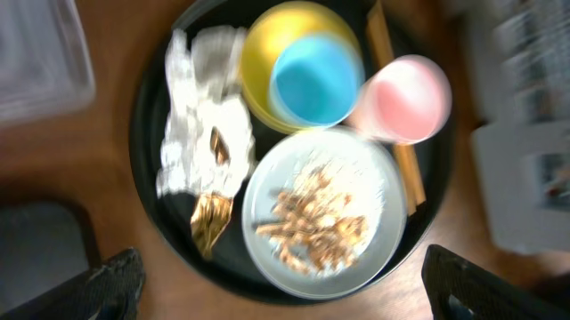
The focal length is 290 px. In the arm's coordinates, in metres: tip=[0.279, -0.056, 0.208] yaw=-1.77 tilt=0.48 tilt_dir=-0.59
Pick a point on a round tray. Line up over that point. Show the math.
Round tray: pixel (230, 270)
Going straight down, the gripper lands at: (245, 190)
Error right in the image ≈ -0.016 m
Error up in the image ≈ -0.089 m
Image right, in the arm's axes = (cos(yaw), sin(yaw)) = (cos(-1.77), sin(-1.77)) = (-0.198, -0.980)
Image up, in the arm's axes = (-sin(yaw), cos(yaw)) = (0.980, -0.198)
Move = error right · image right + error up · image up = -0.016 · (-0.198, -0.980) + (-0.089) · (0.980, -0.198) = (-0.084, 0.033) m
Target = tip + move = (0.279, -0.056) + (-0.084, 0.033) = (0.195, -0.023) m
Length of the move = √((-0.084)² + 0.033²) = 0.090 m
Already lined up (within 0.02 m)? 0.090 ≥ 0.02, so no
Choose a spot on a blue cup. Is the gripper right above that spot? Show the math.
Blue cup: pixel (317, 75)
Going straight down, the gripper lands at: (245, 190)
Error right in the image ≈ 0.070 m
Error up in the image ≈ 0.118 m
Image right, in the arm's axes = (cos(yaw), sin(yaw)) = (cos(-1.77), sin(-1.77)) = (-0.198, -0.980)
Image up, in the arm's axes = (-sin(yaw), cos(yaw)) = (0.980, -0.198)
Move = error right · image right + error up · image up = 0.070 · (-0.198, -0.980) + 0.118 · (0.980, -0.198) = (0.102, -0.092) m
Target = tip + move = (0.279, -0.056) + (0.102, -0.092) = (0.381, -0.148) m
Length of the move = √(0.102² + (-0.092)²) = 0.137 m
Lined up (within 0.02 m)? 0.137 ≥ 0.02, so no
